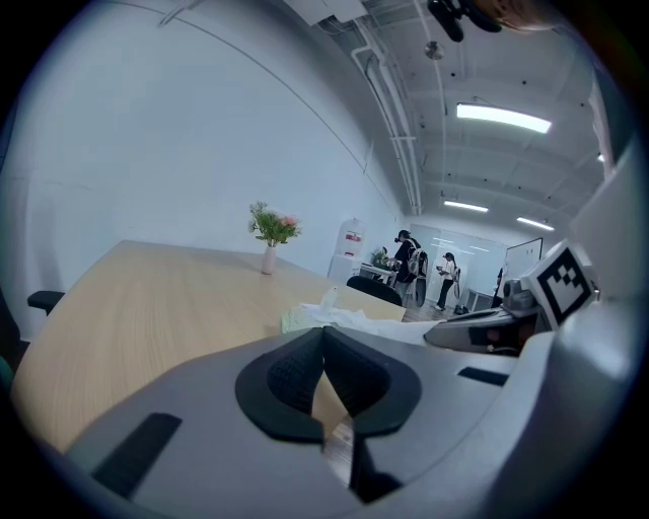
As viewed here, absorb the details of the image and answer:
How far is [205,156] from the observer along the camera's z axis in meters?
0.624

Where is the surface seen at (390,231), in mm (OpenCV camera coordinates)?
(1675, -638, 3626)

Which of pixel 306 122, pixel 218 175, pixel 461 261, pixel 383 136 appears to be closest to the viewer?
pixel 218 175

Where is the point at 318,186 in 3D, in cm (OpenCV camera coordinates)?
(-5.1, -68.5, 139.2)

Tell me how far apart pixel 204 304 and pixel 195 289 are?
87 mm

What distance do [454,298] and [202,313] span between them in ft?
18.172

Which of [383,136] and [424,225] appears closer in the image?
[383,136]

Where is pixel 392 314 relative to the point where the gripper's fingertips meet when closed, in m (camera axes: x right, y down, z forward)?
(0.252, 0.166, 0.419)

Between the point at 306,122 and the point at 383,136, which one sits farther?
the point at 383,136

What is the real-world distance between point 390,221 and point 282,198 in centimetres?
305.0

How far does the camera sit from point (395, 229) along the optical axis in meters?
3.967

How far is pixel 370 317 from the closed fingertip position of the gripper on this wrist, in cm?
40.6

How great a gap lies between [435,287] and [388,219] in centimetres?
270.8

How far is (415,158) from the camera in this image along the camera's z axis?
2081 millimetres

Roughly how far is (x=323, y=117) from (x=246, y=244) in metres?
1.396

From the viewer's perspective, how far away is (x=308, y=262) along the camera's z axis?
155.0cm

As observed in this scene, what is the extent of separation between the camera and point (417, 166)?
7.693ft

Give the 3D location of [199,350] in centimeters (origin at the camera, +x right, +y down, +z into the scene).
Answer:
(-18.4, 13.8, 16.7)

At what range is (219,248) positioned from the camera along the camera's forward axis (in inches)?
33.12

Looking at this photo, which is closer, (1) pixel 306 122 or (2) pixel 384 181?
(1) pixel 306 122

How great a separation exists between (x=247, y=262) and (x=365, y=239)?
213.1 cm

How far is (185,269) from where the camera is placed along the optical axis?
0.417m

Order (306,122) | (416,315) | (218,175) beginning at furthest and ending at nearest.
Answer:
1. (416,315)
2. (306,122)
3. (218,175)

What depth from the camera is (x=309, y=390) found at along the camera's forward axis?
3.07 inches

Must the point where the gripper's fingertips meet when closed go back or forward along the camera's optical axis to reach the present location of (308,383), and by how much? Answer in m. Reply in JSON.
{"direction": "back", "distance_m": 0.031}

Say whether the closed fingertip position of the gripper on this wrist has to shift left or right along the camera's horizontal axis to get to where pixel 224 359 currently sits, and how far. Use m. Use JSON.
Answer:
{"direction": "left", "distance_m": 0.058}

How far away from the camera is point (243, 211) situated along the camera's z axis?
0.911 metres
